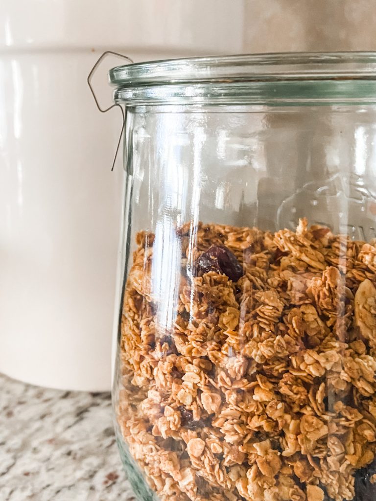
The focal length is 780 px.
Who's closer to the camera, the metal wire clip or the dried cranberry at column 220, row 262?
[a] the metal wire clip
[b] the dried cranberry
b
